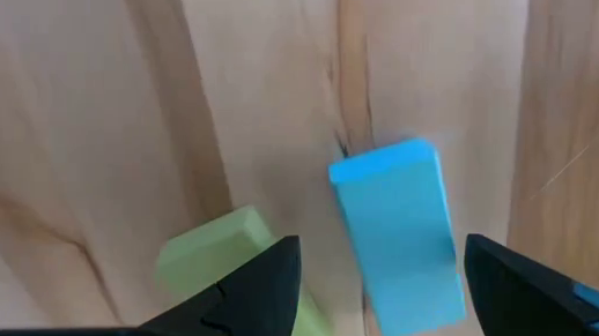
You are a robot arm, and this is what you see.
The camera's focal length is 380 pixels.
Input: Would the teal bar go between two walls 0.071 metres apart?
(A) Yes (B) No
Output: A
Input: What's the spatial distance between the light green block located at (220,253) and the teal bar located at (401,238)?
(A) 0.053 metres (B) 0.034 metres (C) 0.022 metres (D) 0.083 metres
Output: A
